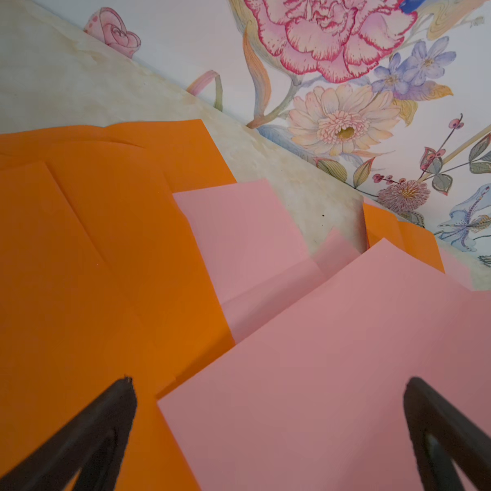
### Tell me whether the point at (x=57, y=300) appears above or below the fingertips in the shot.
The point at (x=57, y=300) appears above the fingertips in the shot.

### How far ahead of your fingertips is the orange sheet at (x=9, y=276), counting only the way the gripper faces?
Estimated 7.4 cm.

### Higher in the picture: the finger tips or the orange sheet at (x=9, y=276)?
The orange sheet at (x=9, y=276) is higher in the picture.

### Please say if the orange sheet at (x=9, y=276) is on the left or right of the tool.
That's left.

